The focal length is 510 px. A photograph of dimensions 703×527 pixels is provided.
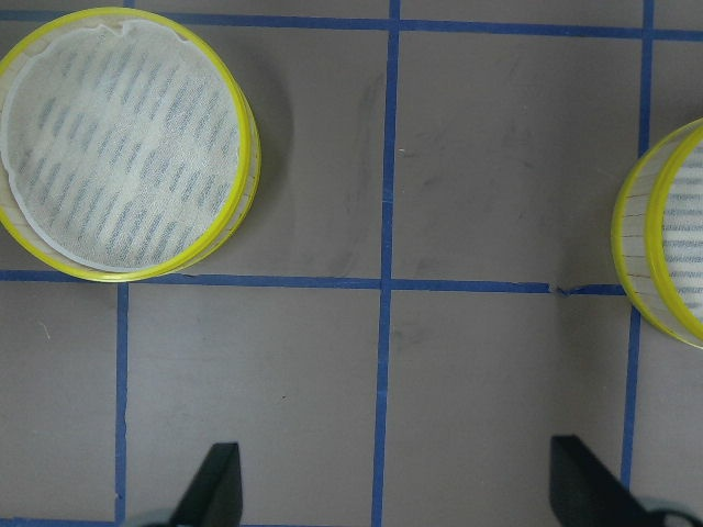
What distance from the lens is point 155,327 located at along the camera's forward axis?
47.2 cm

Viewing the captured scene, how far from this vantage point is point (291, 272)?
472 millimetres

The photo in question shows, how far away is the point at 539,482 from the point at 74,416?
0.445 m

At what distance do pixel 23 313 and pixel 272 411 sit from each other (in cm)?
24.8

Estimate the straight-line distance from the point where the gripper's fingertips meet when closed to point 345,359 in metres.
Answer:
0.319

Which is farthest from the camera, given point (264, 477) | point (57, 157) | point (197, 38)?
point (264, 477)

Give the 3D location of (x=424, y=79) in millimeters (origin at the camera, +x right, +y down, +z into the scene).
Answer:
(61, -166, 466)

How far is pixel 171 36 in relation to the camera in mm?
408

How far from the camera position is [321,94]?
1.524 ft

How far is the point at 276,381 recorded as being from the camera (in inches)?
18.74

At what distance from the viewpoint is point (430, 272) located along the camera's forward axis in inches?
18.67

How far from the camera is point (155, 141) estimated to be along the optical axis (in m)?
0.441

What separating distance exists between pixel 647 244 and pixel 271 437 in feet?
1.229

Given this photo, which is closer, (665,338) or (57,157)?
(57,157)

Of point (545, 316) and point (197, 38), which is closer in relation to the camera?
point (197, 38)

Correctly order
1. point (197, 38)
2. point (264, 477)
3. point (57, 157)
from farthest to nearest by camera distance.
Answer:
point (264, 477), point (57, 157), point (197, 38)

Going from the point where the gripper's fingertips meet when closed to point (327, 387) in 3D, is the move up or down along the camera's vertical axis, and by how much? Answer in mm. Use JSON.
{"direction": "down", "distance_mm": 59}

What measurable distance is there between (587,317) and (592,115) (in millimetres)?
189

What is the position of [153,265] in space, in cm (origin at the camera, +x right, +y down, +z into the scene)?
(-17.9, 0.4, 44.4)

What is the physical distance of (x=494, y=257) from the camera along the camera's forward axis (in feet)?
1.558

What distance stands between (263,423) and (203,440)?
0.058 metres

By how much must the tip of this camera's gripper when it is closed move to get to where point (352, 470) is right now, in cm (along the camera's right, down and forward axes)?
(-1.7, 13.9, 32.1)

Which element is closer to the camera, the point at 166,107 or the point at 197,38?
the point at 197,38

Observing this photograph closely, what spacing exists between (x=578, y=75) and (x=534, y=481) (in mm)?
385

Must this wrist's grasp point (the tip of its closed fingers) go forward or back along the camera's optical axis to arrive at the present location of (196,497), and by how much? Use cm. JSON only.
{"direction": "back", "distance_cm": 4.5}

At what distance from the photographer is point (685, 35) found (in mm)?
469

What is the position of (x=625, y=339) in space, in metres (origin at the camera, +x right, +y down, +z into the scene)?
(0.254, 0.076, 0.482)
